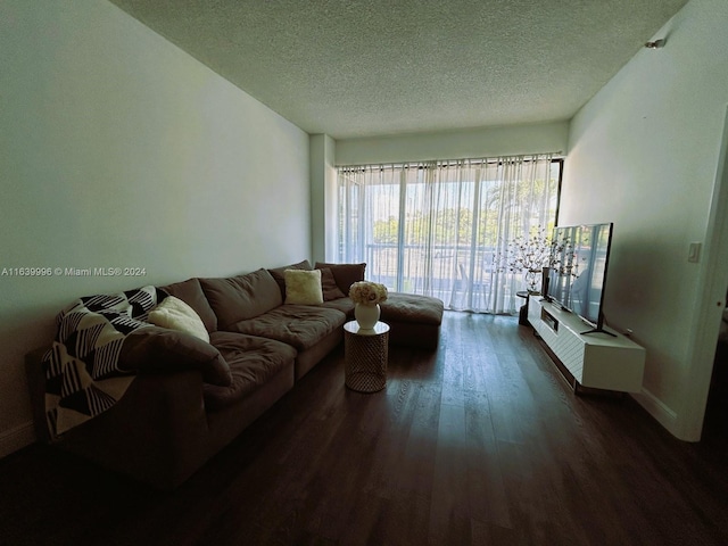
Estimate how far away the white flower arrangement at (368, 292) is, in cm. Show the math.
Edge pixels: (348, 291), (388, 295)
Actual size: about 30.2 cm
Apparent size = sqrt((388 - 348)^2 + (295 - 291)^2) = 40 px
Focal length: about 300 px
Distance = focal length * actual size / apparent size = 300 * 30.2 / 40 = 226.5 cm
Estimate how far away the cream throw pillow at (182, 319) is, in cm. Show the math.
Edge pixels: (147, 316), (209, 337)
Actual size: about 40.2 cm
Apparent size = sqrt((209 - 147)^2 + (337 - 316)^2) = 65 px
Distance = focal length * actual size / apparent size = 300 * 40.2 / 65 = 185.5 cm
